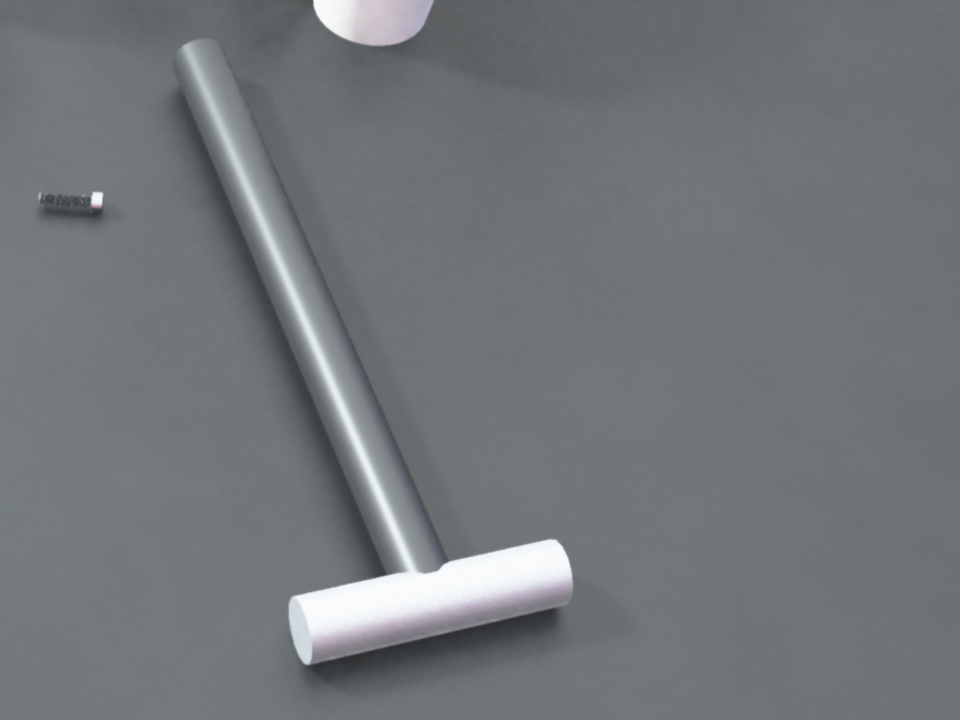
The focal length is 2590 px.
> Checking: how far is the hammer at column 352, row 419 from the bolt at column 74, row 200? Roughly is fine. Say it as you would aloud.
Eighteen centimetres.
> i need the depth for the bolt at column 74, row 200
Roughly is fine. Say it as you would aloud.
One hundred thirteen centimetres.
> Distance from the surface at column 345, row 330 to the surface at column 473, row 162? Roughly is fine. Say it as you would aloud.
Fourteen centimetres.
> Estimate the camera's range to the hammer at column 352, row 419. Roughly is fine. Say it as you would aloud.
One hundred six centimetres.
